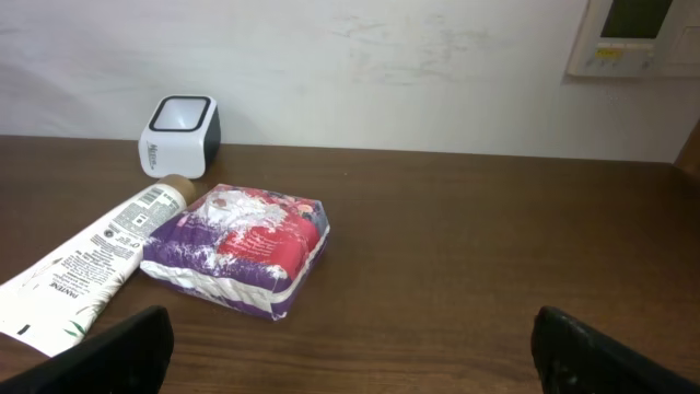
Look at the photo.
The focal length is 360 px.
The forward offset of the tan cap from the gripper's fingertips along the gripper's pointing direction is 30 centimeters.
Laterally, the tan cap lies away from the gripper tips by 20 centimeters left.
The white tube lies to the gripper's left.
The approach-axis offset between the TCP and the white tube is 14 centimeters.
